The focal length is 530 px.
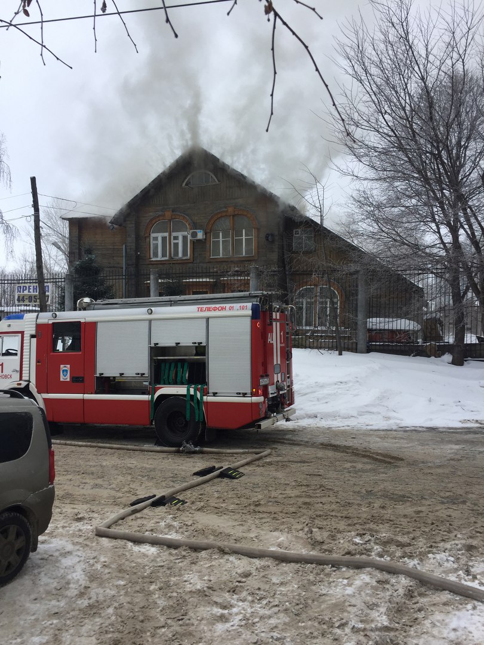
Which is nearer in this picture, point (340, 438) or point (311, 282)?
point (340, 438)

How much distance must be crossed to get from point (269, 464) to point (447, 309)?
9649 mm

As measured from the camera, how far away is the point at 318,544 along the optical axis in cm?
461

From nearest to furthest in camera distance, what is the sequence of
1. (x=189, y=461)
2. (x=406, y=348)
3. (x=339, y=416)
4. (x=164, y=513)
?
1. (x=164, y=513)
2. (x=189, y=461)
3. (x=339, y=416)
4. (x=406, y=348)

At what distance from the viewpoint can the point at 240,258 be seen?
27.1 m

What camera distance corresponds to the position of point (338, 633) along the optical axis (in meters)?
3.26

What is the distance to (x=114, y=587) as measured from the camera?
3.93 m

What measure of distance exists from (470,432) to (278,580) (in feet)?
25.3

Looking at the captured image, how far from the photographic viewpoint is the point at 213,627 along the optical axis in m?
3.38

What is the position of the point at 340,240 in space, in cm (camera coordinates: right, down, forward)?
(326, -271, 1758)

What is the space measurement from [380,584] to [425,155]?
41.3ft

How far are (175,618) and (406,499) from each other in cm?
327

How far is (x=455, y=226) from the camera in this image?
13984mm

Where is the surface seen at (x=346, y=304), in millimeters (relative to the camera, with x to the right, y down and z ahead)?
(3336, -580, 16938)

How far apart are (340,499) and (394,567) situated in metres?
1.92

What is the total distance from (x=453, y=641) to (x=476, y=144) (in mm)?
13816

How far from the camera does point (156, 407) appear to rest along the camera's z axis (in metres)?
9.61

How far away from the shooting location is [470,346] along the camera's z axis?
627 inches

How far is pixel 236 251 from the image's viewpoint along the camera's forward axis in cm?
2742

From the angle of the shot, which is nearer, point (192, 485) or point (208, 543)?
point (208, 543)

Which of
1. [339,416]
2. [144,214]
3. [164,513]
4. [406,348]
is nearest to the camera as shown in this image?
[164,513]

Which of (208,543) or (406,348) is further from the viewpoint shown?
(406,348)

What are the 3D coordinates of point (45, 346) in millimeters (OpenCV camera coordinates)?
(-3874, 466, 10508)
